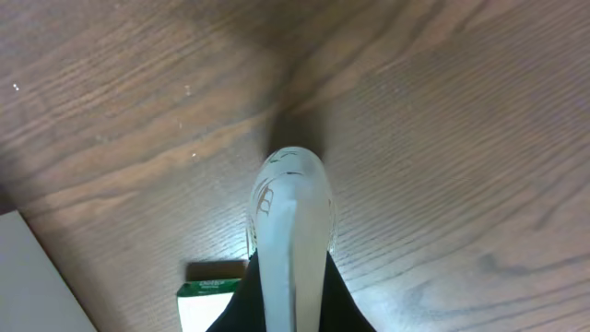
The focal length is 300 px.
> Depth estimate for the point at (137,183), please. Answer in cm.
25.1
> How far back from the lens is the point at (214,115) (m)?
0.242
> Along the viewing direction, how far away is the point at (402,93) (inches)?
9.4
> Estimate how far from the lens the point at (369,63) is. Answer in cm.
23.4
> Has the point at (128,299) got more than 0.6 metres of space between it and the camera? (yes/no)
No.
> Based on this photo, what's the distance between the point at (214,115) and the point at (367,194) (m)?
0.142
